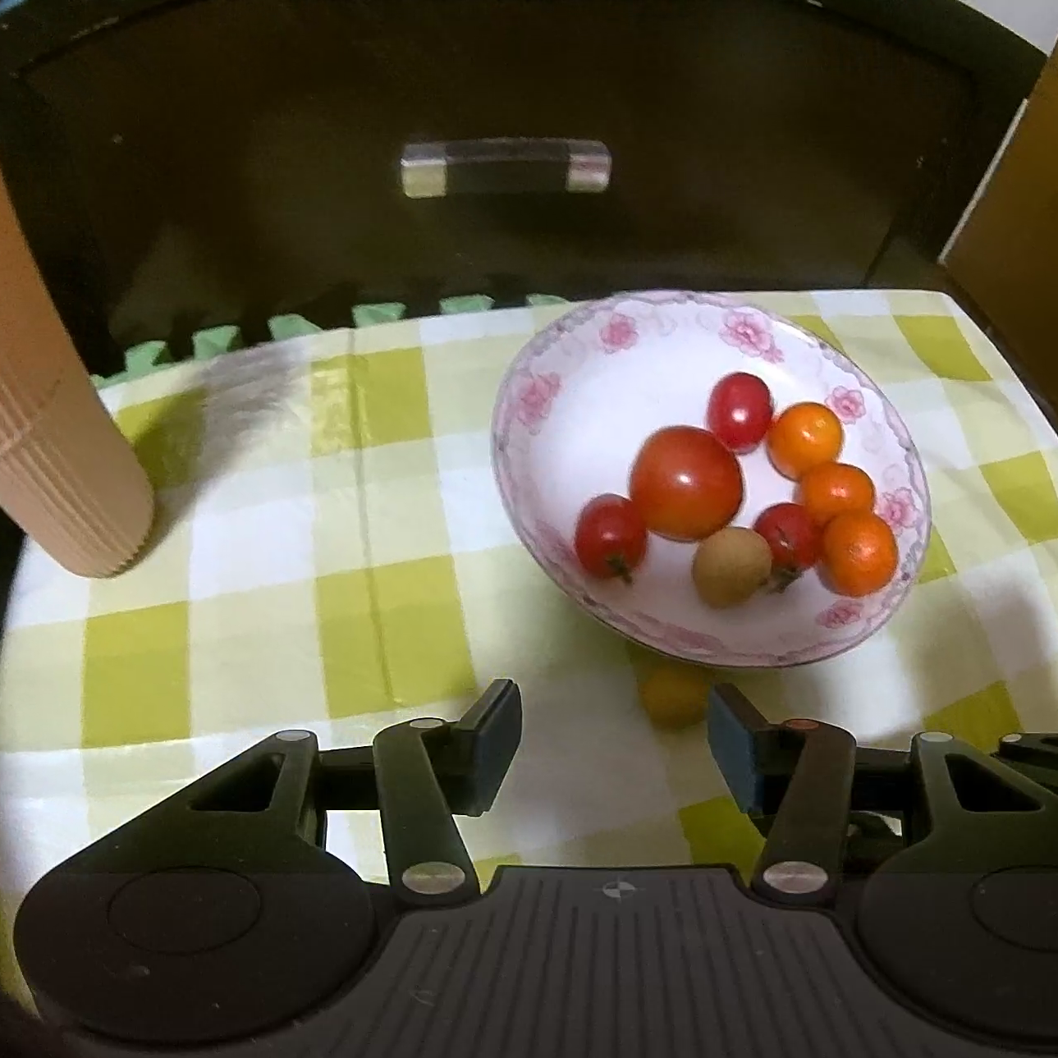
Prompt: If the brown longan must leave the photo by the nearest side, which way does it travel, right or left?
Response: Right

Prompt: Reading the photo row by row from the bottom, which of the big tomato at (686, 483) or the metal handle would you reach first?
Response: The big tomato

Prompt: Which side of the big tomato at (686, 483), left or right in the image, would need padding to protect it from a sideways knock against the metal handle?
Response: Left

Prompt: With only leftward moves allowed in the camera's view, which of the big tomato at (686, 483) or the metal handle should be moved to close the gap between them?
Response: The big tomato

